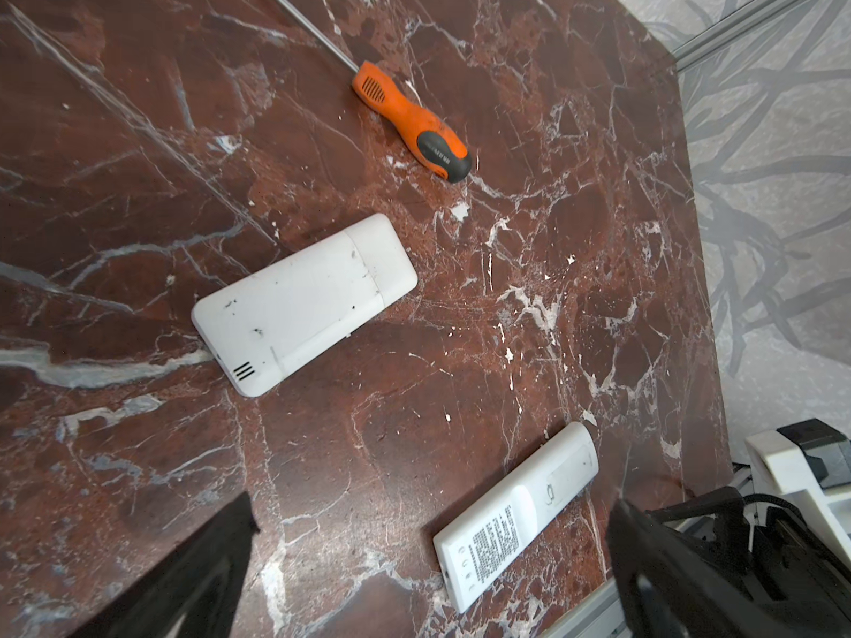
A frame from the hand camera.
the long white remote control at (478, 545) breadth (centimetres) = 5
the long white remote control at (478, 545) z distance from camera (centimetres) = 26
